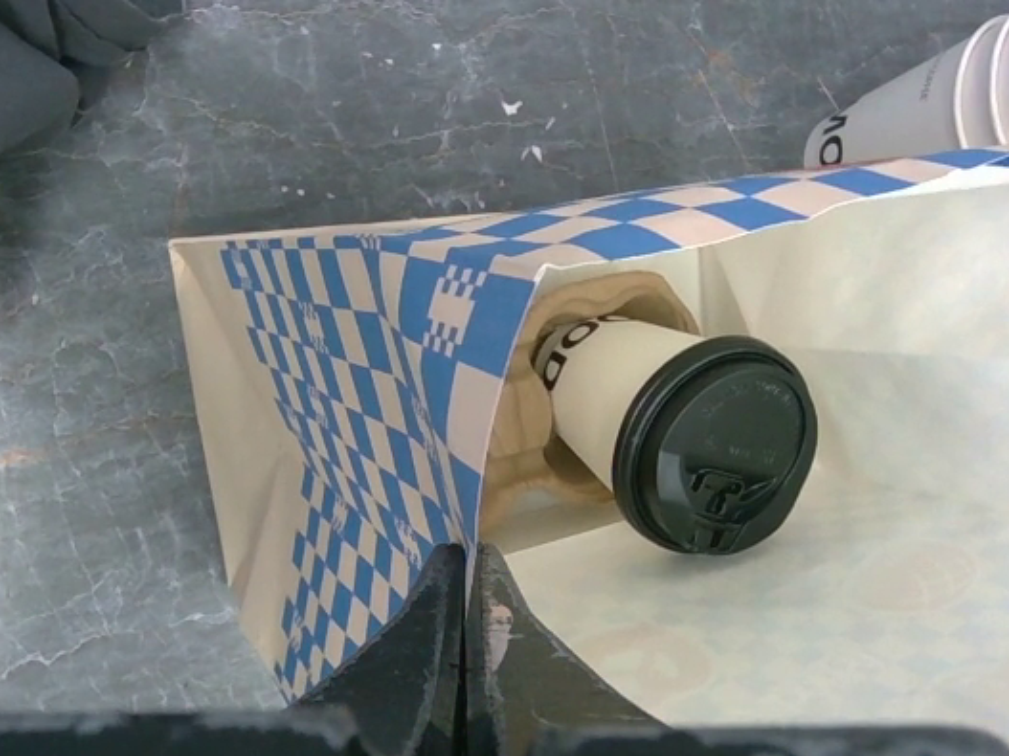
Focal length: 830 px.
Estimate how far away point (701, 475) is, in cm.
30.8
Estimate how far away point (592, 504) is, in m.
0.385
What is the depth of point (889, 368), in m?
0.330
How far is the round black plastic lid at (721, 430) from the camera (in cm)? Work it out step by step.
Physical size ≈ 8.2 cm
Edge pixels: (672, 548), (759, 344)
Size in the image = √((759 - 672)² + (548 - 344)²) = 222 px
Distance = focal length · physical size / size in the image = 830 · 8.2 / 222 = 30.7 cm
